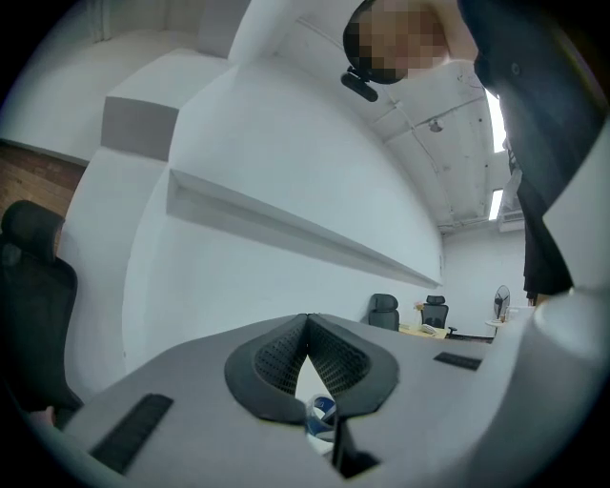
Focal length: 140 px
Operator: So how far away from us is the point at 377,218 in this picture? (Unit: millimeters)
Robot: I'd say 1222 mm.
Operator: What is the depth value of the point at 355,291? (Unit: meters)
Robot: That's 1.155 m.
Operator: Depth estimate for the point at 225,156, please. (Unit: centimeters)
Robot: It's about 56.9 cm away.
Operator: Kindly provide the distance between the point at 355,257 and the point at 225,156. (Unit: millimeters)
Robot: Close to 1161 mm.
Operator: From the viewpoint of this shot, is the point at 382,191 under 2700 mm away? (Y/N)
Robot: Y
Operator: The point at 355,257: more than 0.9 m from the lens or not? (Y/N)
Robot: Y
